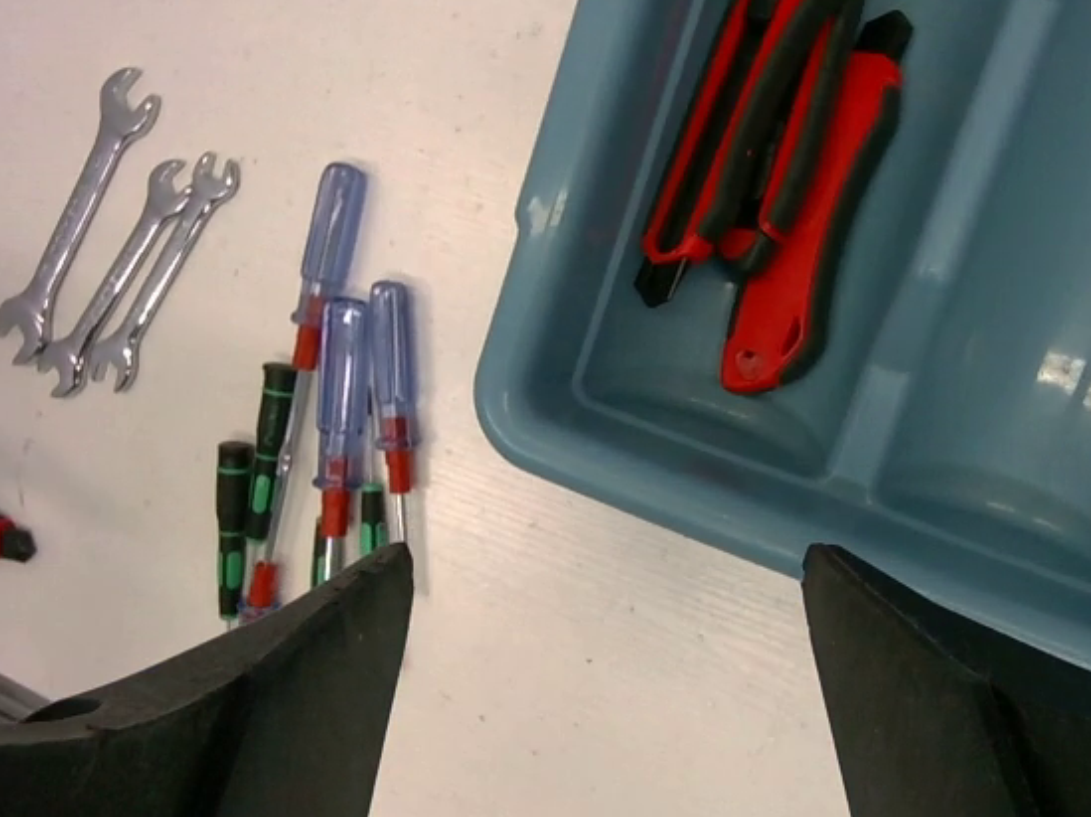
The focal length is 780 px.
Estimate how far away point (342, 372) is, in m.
0.385
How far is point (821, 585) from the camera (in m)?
0.136
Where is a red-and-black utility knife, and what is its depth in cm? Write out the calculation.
Location: (778, 326)
Opposite edges: (758, 391), (878, 18)
Size in the image = √((878 - 758)² + (391 - 18)²) = 392 px
Physical size ≈ 15.3 cm
Depth = focal length · physical size / size in the image = 780 · 15.3 / 392 = 30.4 cm
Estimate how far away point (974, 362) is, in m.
0.311
